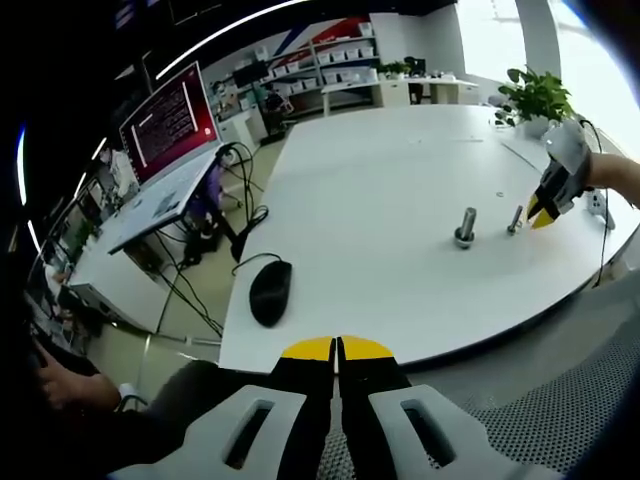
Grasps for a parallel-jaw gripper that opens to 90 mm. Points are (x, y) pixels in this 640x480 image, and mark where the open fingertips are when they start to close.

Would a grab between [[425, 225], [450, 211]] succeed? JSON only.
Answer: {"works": false, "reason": "misses"}

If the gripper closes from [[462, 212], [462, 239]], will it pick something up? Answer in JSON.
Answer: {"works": true}

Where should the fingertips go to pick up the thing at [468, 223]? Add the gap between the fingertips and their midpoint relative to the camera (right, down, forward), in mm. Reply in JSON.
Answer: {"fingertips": [[456, 223], [477, 231]], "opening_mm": 37, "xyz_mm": [210, -25, 280]}

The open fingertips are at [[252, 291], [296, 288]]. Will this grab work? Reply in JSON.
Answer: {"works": true}

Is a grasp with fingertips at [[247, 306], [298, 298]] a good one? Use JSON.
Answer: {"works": true}

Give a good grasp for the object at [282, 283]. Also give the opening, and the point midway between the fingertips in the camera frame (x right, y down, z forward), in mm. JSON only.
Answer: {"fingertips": [[251, 316], [295, 286]], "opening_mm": 86, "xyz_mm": [-91, 91, 310]}

